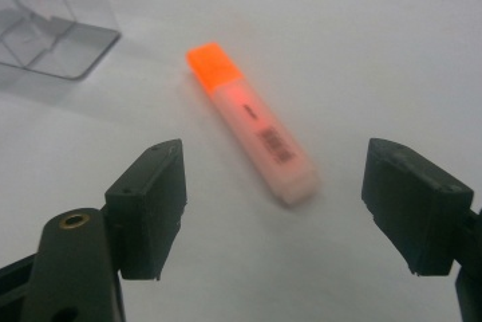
The highlighter — how wide is it in reality?
Answer:
0.022m
Compute the depth of the box in camera coordinates.
Answer:
0.171m
What's the as-the-crow-flies distance from the highlighter at (252,121) to the box at (44,40)?
Answer:
0.133m
